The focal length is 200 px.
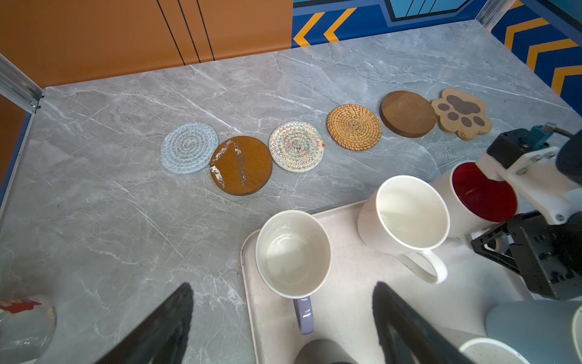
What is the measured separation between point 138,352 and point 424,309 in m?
0.346

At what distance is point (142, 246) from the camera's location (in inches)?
12.32

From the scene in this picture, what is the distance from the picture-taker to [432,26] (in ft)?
1.849

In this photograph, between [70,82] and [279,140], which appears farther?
[70,82]

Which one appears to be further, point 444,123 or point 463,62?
point 463,62

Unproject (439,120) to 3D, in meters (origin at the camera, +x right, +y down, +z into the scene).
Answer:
(0.320, -0.110, 0.417)

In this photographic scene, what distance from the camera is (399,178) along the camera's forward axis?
0.251 metres

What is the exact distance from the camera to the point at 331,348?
24.3 cm

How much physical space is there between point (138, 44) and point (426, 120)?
63.2 cm

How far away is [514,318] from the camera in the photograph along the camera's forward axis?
0.242 metres

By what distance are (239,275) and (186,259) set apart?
0.270 feet

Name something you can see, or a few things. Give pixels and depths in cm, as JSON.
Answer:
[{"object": "red-inside mug", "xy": [482, 195], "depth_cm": 29.5}]

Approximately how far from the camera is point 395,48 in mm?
520

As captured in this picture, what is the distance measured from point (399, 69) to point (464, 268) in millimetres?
411

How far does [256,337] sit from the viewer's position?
0.264 meters

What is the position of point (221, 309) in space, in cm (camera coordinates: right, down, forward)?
(-8.5, 16.9, 28.0)

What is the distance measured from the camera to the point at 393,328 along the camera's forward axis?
0.260 feet

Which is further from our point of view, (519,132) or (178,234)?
(178,234)
